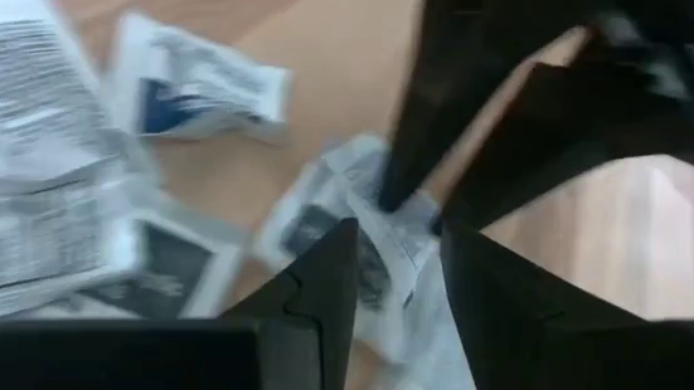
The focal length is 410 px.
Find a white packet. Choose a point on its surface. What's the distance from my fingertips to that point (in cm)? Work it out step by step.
Where the fingertips would meet: pixel (401, 234), depth ≈ 10.9 cm
White packet: pixel (192, 89), depth ≈ 11.4 cm
Ahead = object depth − fingertip depth = 11.4 − 10.9 = 0.5 cm
Right of the fingertips ≈ -5.8 cm
Down from the fingertips ≈ -4.0 cm
Distance = √(ahead² + right² + down²) = √(0.5² + (-5.8)² + (-4.0)²) = 7.1 cm
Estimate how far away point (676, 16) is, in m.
0.10
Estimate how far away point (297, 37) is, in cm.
15.1
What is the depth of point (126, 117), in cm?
10.3
